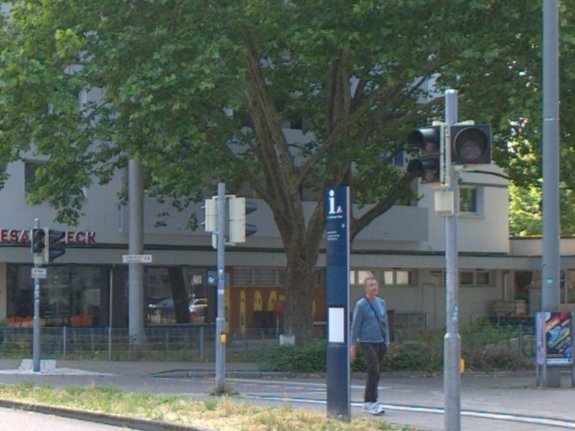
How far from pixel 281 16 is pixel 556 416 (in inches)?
560

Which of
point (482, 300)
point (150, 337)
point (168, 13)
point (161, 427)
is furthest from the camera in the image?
point (482, 300)

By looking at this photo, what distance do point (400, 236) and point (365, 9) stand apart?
2786 cm

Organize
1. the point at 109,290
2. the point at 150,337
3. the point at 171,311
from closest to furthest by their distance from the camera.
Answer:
the point at 150,337 → the point at 109,290 → the point at 171,311

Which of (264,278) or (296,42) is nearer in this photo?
(296,42)

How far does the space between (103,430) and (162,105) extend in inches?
474

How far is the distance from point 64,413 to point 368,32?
14.1 metres

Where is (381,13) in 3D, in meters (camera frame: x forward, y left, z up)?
(27.58, -1.97, 4.11)

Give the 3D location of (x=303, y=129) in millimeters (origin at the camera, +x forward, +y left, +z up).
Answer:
(53589, -621, 3448)

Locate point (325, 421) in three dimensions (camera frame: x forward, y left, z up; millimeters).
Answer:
(15577, -472, -2428)

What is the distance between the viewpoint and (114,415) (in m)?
16.3

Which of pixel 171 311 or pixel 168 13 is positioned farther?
pixel 171 311

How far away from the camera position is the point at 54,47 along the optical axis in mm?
29038

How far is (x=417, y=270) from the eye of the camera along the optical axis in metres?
55.4

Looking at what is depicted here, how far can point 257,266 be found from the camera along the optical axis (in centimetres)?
5037

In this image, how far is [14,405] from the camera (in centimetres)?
1848

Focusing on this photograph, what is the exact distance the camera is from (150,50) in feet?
89.1

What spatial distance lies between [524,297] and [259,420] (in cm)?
4493

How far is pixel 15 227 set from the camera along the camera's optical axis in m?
43.5

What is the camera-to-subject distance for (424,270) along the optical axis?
55.5 m

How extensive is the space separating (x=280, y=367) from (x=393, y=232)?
2568cm

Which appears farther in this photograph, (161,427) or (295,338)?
(295,338)

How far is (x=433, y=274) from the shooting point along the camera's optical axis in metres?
56.6
